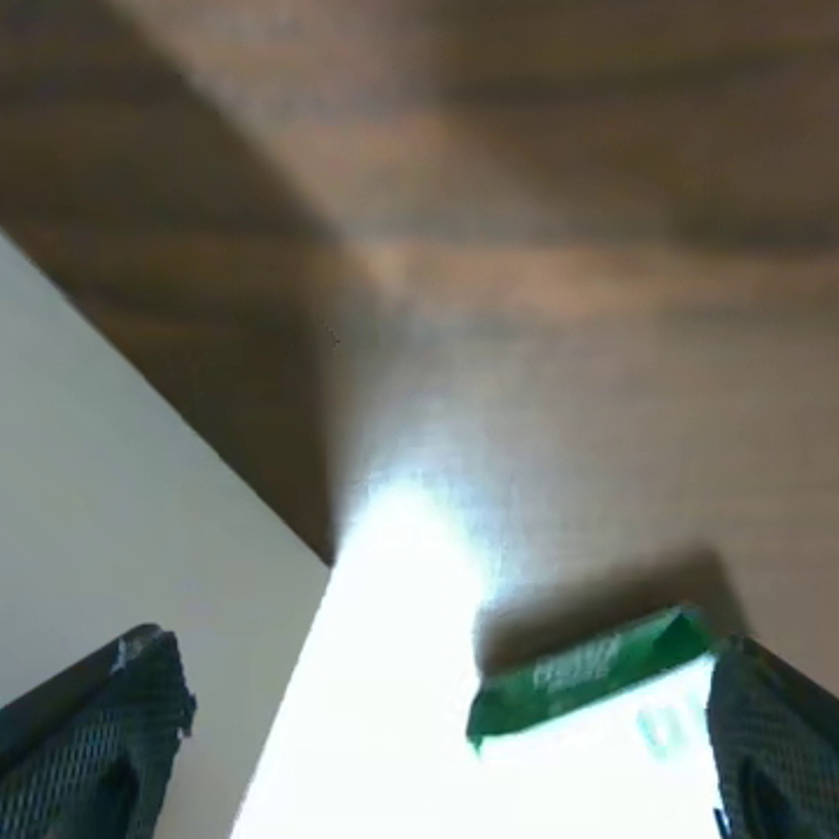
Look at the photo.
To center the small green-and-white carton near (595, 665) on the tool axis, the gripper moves 35 millimetres to the right and 47 millimetres down.
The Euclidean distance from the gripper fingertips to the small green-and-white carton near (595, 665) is 81 millimetres.
